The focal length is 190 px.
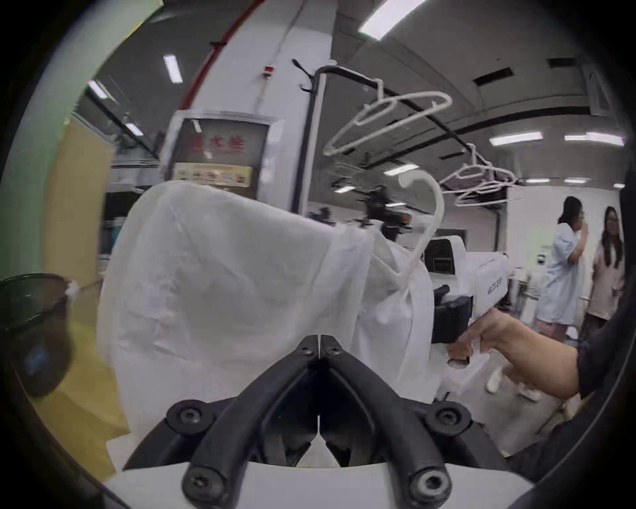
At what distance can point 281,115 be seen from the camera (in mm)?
1114

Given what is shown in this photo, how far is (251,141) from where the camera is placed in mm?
886

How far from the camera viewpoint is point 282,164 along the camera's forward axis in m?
1.178

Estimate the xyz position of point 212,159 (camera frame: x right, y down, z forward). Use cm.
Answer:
(-56.3, -51.3, 81.9)

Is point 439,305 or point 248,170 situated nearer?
point 439,305

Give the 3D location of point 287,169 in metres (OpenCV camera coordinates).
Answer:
(-0.212, -0.594, 1.201)

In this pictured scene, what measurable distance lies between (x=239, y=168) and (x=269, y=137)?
0.256 metres

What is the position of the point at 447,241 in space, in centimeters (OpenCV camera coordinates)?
(14.0, -1.6, 17.4)

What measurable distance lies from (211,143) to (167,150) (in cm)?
26.2

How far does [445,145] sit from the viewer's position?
338.9cm

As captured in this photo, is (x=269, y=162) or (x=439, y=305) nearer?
(x=439, y=305)

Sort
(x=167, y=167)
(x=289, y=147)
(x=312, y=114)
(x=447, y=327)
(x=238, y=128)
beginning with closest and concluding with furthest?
(x=447, y=327), (x=312, y=114), (x=167, y=167), (x=238, y=128), (x=289, y=147)

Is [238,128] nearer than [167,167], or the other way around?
[167,167]

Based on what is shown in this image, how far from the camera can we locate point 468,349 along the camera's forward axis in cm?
17.7

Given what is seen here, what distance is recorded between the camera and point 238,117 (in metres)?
0.829

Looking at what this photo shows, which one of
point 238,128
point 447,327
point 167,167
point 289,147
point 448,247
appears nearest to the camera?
point 447,327

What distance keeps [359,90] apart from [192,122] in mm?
3721

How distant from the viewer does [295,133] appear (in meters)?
1.184

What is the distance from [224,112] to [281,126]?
17.71 inches

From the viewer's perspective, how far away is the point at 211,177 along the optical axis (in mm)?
834

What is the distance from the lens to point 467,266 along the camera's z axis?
0.530 ft

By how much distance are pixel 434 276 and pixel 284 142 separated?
51.96 inches

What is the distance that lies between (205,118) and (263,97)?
53.5 cm
